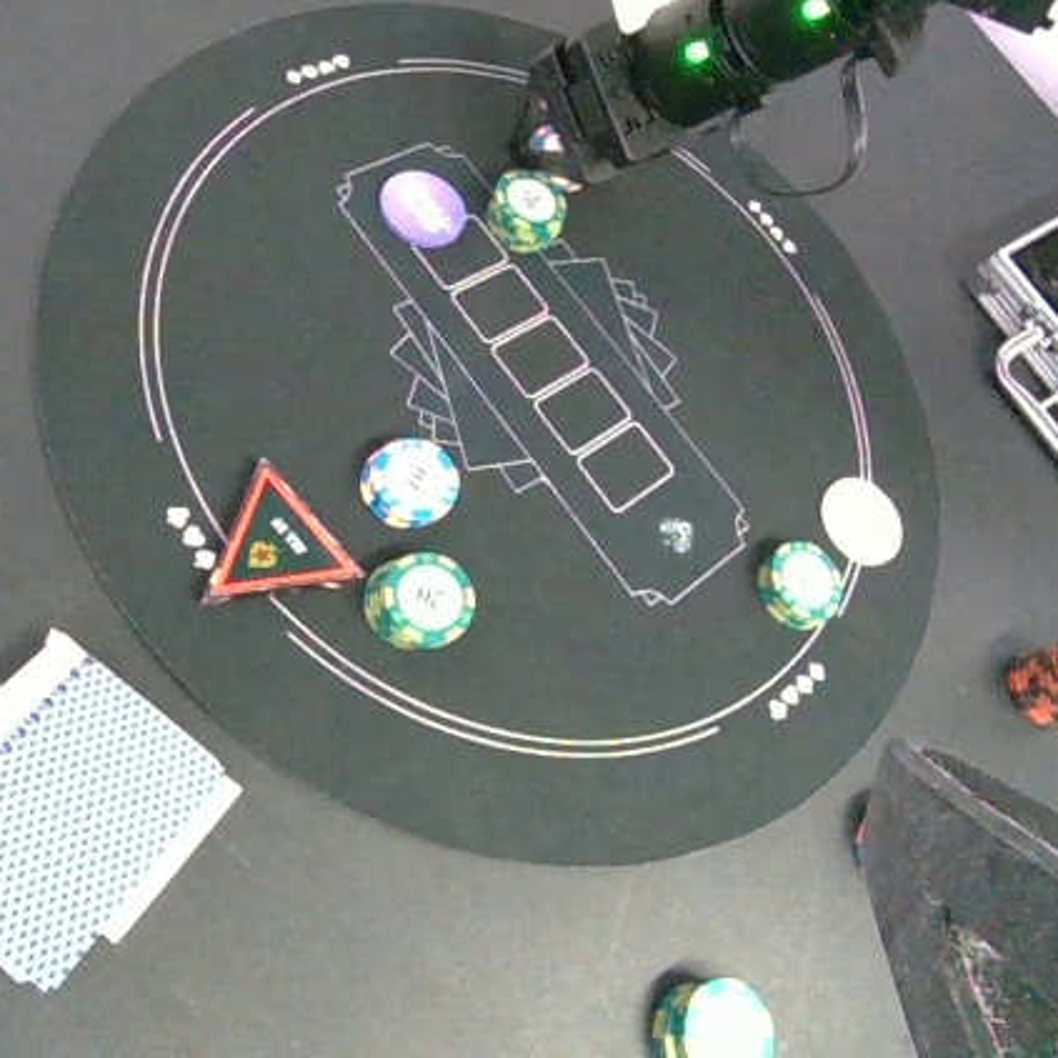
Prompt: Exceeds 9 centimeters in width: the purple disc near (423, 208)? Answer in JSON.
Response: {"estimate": false}

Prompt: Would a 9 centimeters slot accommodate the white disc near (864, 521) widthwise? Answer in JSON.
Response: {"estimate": true}

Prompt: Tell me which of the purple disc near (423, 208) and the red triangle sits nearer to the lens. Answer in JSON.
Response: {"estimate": "red triangle"}

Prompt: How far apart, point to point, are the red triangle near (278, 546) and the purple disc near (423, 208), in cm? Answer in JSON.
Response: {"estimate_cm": 20.8}

